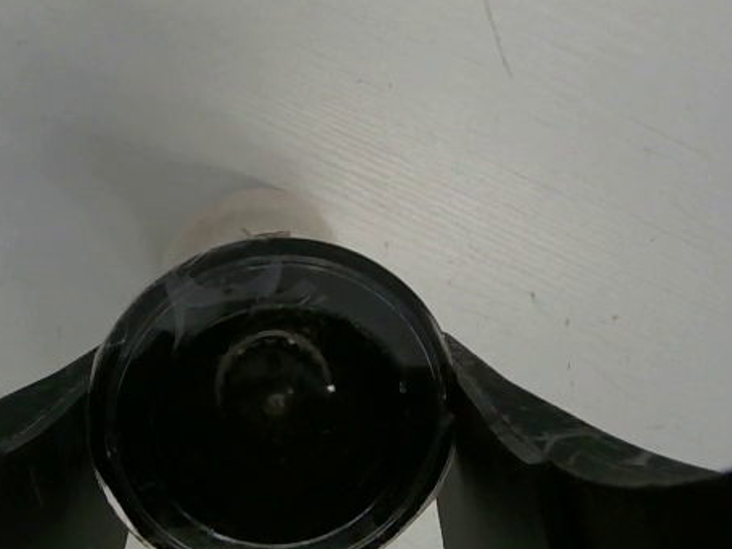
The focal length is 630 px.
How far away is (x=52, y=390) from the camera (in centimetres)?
9.8

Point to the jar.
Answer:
(273, 426)

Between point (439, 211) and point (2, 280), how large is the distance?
0.16 m

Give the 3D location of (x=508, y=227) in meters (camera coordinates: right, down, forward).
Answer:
(0.053, -0.018, 0.245)

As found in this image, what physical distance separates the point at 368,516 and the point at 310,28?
0.17 metres

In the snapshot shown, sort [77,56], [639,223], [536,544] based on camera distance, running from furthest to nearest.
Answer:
[639,223] → [77,56] → [536,544]

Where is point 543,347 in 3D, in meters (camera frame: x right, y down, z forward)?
(0.070, 0.029, 0.259)

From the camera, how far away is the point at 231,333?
0.10m

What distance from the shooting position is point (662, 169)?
251mm

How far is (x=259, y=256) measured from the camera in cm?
10.5

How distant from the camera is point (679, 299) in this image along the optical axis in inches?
10.47

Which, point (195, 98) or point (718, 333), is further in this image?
point (718, 333)

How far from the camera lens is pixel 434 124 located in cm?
23.0

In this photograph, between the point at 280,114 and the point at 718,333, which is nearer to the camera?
the point at 280,114

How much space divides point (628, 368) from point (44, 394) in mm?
235

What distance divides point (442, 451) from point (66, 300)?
0.536 feet

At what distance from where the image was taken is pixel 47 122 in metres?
0.20

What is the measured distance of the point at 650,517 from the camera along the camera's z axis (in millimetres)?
49
